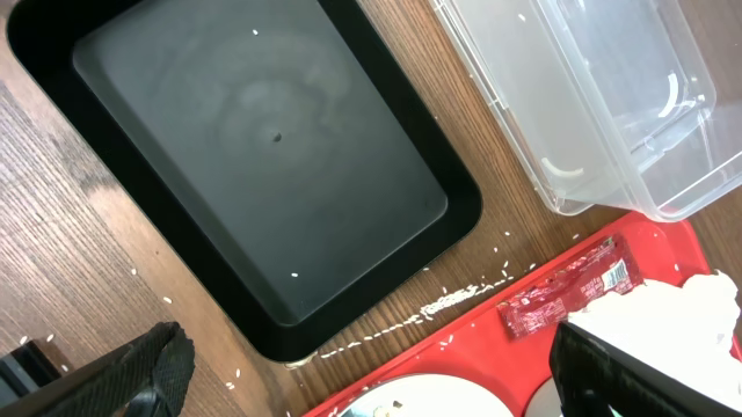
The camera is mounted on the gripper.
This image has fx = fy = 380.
1. Suppose the lens faces north horizontally: is the black tray seen at 244,105 more to the east or west of the image centre?
west
2. To keep clear of the red wrapper seen at 601,271, should the operator jog the gripper to the left or right, as seen in the camera image?
left
